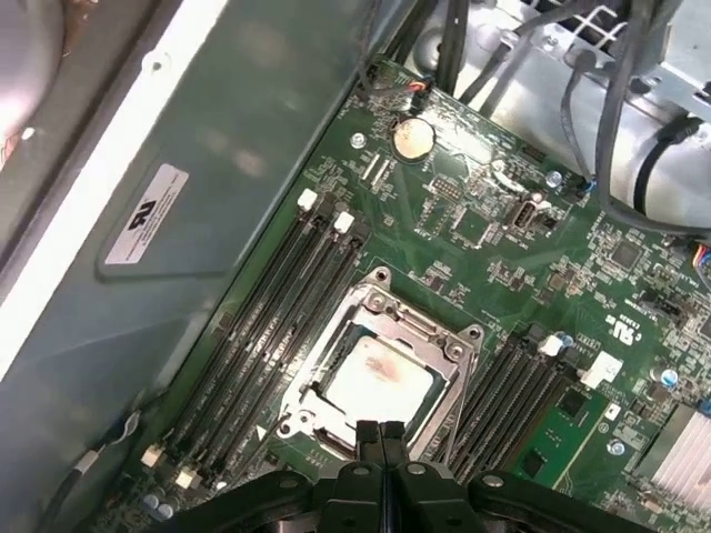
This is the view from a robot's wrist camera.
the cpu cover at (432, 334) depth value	21.9 cm.
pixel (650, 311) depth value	22.2 cm.
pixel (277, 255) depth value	22.3 cm.
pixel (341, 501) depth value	9.6 cm.
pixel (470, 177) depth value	22.3 cm.
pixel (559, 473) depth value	19.1 cm.
